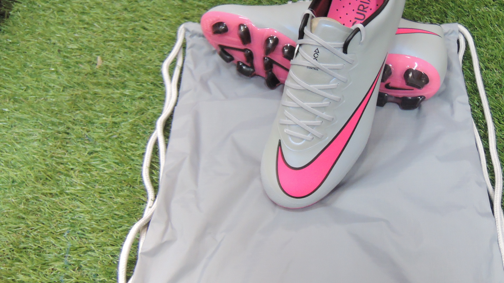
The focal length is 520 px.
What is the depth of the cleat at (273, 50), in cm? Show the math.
Endpoints: (202, 29), (445, 70)
Actual span: about 27.8 cm
Apparent span = sqrt((445 - 202)^2 + (70 - 29)^2) = 246 px
Distance = focal length * actual span / apparent span = 520 * 27.8 / 246 = 58.8 cm
